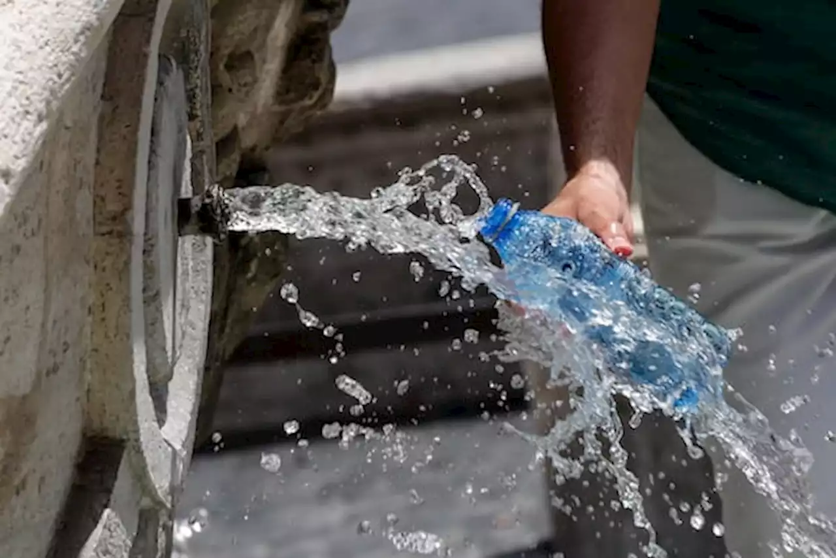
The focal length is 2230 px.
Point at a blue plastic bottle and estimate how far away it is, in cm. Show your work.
Position in the image: (610, 295)
Endpoints: (490, 214), (721, 390)
Size in pixels = √((721 − 490)² + (390 − 214)²) = 290 px
Physical size ≈ 22.2 cm
Depth = focal length × physical size / size in pixels = 2230 × 22.2 / 290 = 170.7 cm
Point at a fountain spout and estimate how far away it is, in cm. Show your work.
Position in the image: (204, 214)
Endpoints: (177, 221), (227, 208)
Size in pixels = √((227 − 177)² + (221 − 208)²) = 52 px
Physical size ≈ 3.8 cm
Depth = focal length × physical size / size in pixels = 2230 × 3.8 / 52 = 163.0 cm
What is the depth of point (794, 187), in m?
1.963
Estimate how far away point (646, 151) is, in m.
2.076
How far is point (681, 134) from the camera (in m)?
2.040
